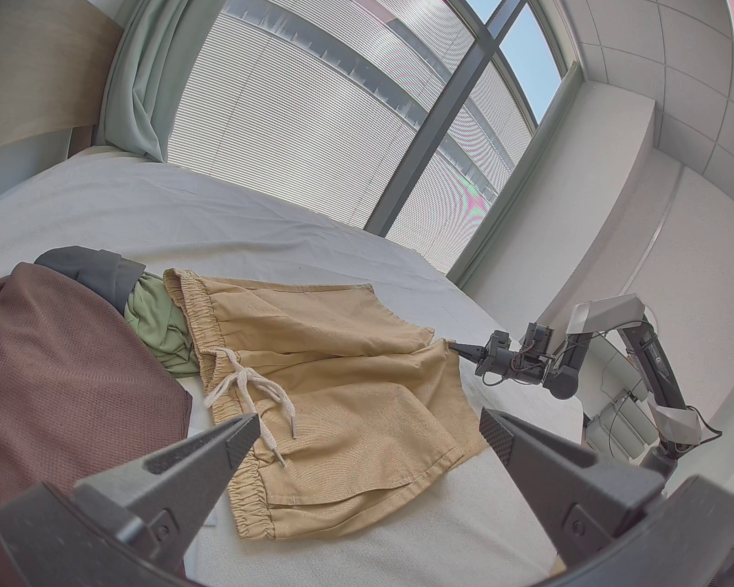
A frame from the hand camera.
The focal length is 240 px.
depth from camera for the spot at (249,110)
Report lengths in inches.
Somewhere near 32.5 in.
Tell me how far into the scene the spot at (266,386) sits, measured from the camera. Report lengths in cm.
22.8 cm from the camera.
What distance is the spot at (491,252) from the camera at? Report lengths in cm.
The depth is 200.0 cm.
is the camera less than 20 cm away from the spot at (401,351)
no
